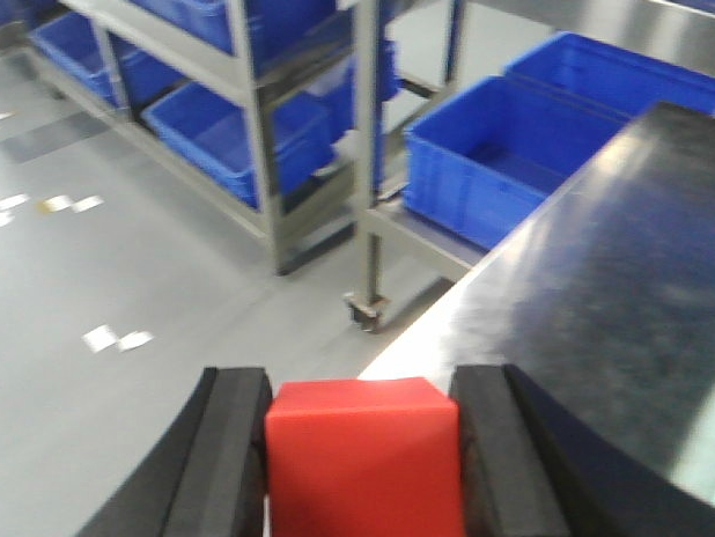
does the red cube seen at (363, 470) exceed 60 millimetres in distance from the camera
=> yes
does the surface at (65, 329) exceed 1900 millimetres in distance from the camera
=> no
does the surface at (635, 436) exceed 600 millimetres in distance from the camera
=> no
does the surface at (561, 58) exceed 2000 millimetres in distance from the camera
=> no
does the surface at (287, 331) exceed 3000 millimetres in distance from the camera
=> no
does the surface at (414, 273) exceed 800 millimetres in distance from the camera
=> yes
